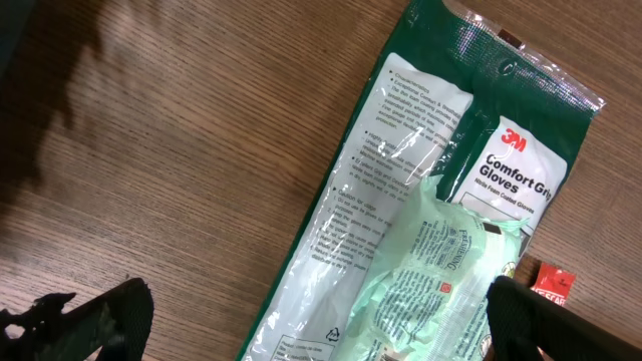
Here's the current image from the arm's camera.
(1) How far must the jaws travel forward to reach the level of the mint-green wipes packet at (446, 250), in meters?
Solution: Approx. 0.048 meters
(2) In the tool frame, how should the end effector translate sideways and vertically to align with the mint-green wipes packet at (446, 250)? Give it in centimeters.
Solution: Right 5.7 centimeters / down 2.1 centimeters
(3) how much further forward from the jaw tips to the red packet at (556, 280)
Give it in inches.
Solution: Approx. 3.3 inches
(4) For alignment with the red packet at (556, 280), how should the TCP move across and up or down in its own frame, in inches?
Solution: Right 5.8 inches / down 2.8 inches
